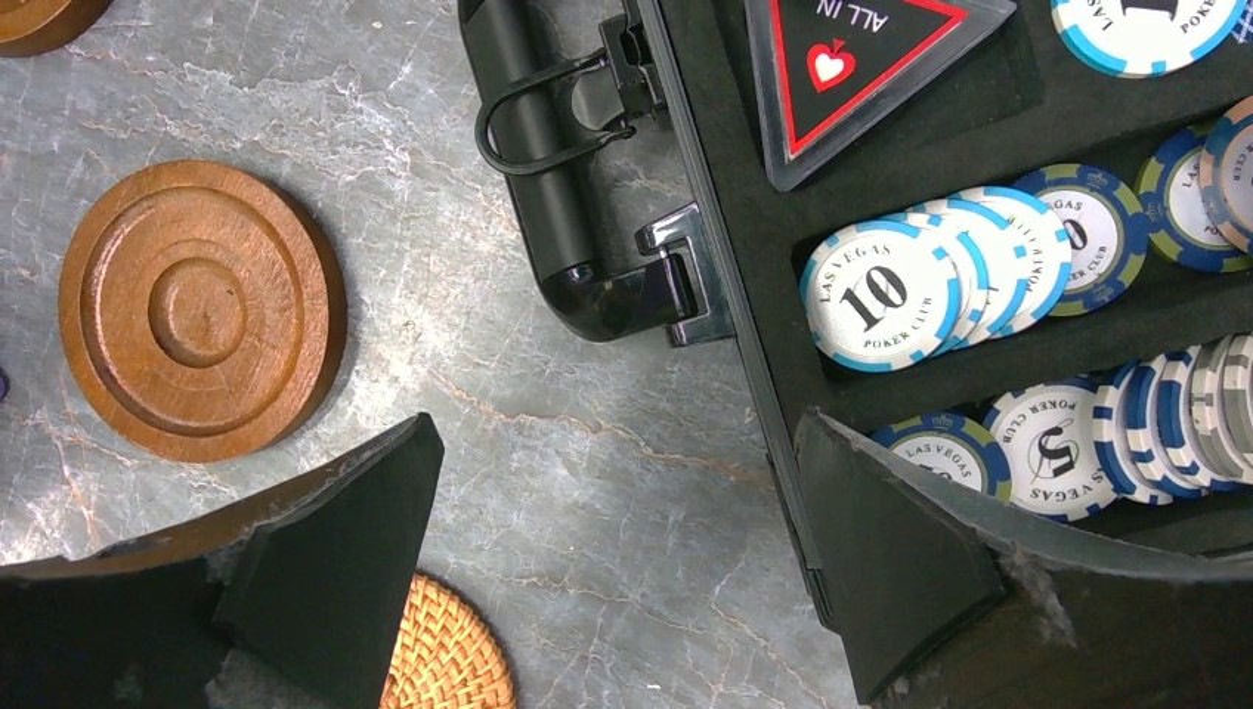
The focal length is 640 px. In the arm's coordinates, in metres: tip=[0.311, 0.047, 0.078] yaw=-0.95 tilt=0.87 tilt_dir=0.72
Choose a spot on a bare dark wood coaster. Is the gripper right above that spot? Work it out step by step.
Bare dark wood coaster: at (201, 281)
Going straight down, the gripper lands at: (642, 399)
Offset right in the picture ≈ -0.163 m
Offset up in the picture ≈ 0.042 m
Picture right, in the arm's axes = (cos(yaw), sin(yaw)) = (cos(-0.95), sin(-0.95)) = (0.582, -0.813)
Picture up, in the arm's axes = (-sin(yaw), cos(yaw)) = (0.813, 0.582)
Move = offset right × picture right + offset up × picture up = -0.163 × (0.582, -0.813) + 0.042 × (0.813, 0.582) = (-0.061, 0.157) m
Target = tip + move = (0.311, 0.047) + (-0.061, 0.157) = (0.250, 0.204) m
Distance to move = √((-0.061)² + 0.157²) = 0.168 m
Lined up (within 0.02 m)? 0.168 ≥ 0.02, so no
